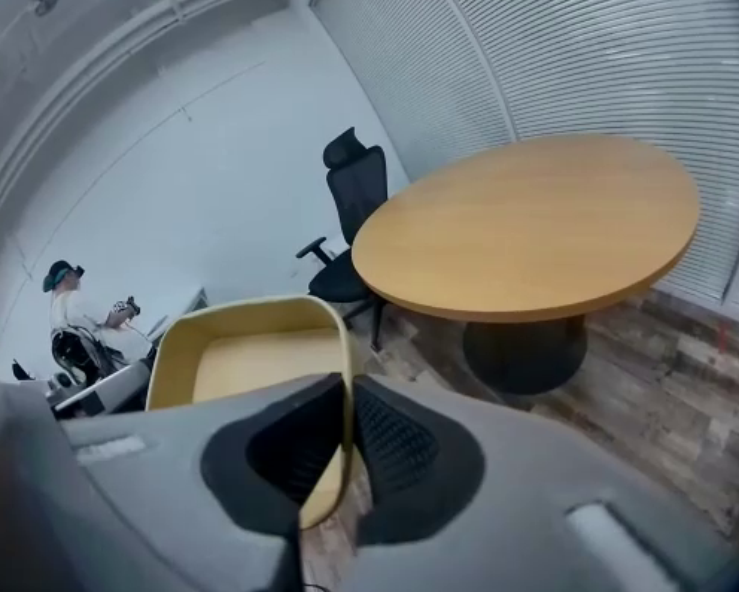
the table at (535,224) depth (from camera) (centimeters): 41.4
greater camera distance (the surface at (325,354), the surface at (361,243)): surface at (361,243)
nearer the camera, the surface at (377,336) or the surface at (301,355): surface at (301,355)
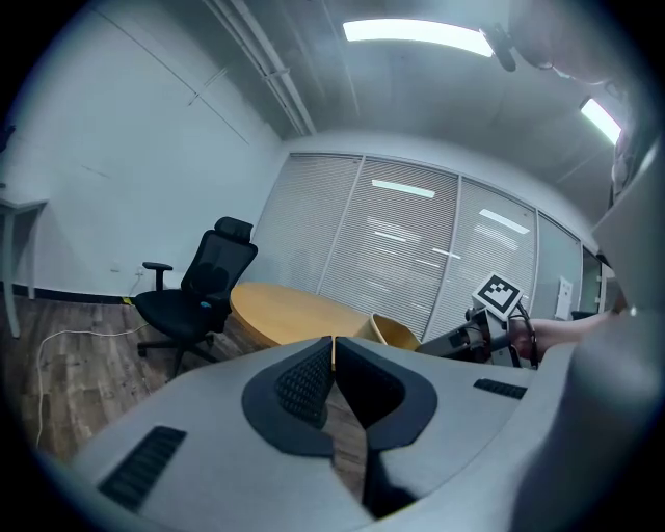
the table at (291,311) depth (from camera) (centimeters): 78.0
greater camera distance (the container at (393,334), the surface at (445,178)): surface at (445,178)
